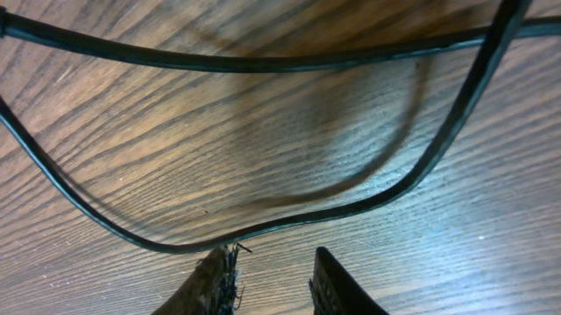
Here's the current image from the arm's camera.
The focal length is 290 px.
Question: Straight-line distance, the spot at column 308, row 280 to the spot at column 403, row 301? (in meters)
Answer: 0.051 meters

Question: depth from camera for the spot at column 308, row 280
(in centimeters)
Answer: 15.5 centimeters

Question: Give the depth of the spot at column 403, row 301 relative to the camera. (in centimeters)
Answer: 14.9 centimeters

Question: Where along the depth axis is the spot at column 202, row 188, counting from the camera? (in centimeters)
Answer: 13.3 centimeters

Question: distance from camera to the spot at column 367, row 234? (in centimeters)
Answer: 12.9 centimeters

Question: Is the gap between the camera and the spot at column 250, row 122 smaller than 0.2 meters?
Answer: yep

